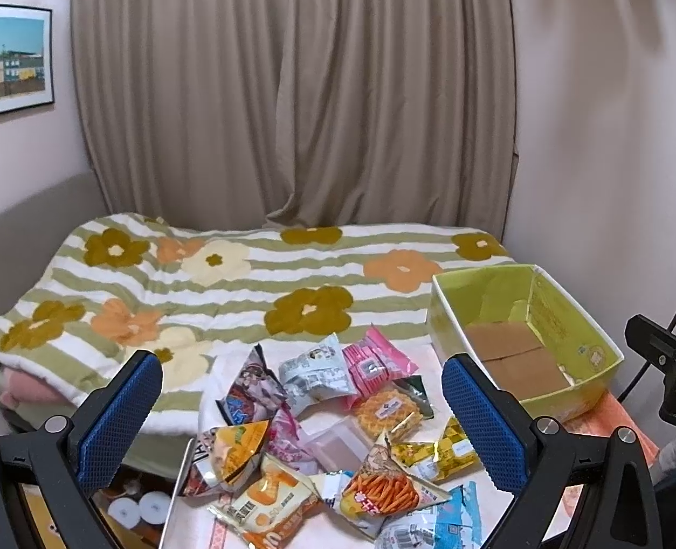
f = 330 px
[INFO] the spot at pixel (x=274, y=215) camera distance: 146.5 centimetres.
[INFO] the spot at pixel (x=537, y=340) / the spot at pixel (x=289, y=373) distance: 48.1 centimetres.
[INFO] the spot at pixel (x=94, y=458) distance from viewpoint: 5.8 centimetres.
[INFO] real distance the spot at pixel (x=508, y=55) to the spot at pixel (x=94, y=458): 164.4 centimetres.
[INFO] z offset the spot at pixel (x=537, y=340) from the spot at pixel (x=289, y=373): 10.9 centimetres.
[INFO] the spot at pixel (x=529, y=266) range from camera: 59.9 centimetres.
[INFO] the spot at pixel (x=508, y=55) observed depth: 107.2 centimetres.
